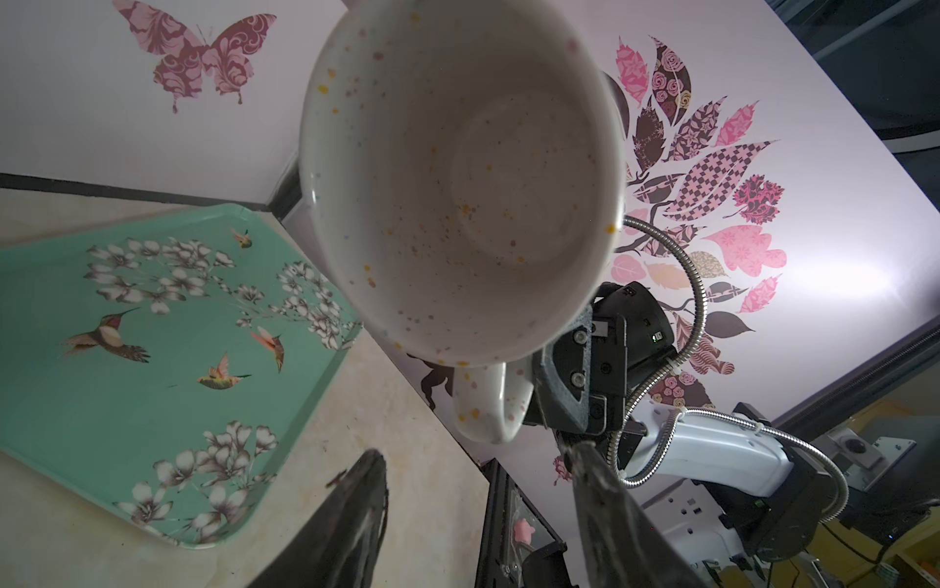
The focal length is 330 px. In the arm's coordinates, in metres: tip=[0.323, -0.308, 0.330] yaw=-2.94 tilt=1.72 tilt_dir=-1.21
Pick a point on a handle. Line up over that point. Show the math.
Handle: pixel (494, 413)
Where the gripper would land: below the image
Gap right in the image ~ 0.000 m
Gap up in the image ~ 0.015 m
Image right, in the arm's axes = (cos(yaw), sin(yaw)) = (cos(-2.94), sin(-2.94)) = (-0.980, -0.200)
Image up, in the arm's axes = (-sin(yaw), cos(yaw)) = (0.200, -0.980)
Move = gap right * image right + gap up * image up = 0.000 * (-0.980, -0.200) + 0.015 * (0.200, -0.980) = (0.003, -0.015) m
Goal = tip + move = (0.323, -0.308) + (0.003, -0.015) = (0.326, -0.323) m
Length of the move = sqrt(0.003**2 + (-0.015)**2) = 0.015 m
Lined up already (within 0.02 m)? 0.015 < 0.02, so yes
